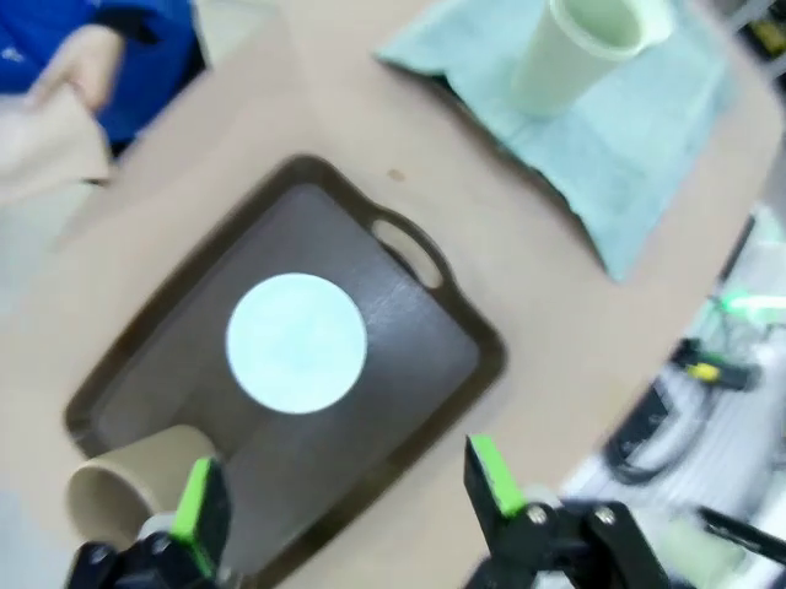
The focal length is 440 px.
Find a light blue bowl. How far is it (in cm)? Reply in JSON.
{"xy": [296, 342], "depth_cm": 36.1}
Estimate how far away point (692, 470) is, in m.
0.58
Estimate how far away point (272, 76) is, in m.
0.42
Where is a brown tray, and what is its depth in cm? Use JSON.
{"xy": [436, 369], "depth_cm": 42.0}
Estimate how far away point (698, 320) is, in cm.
59.4
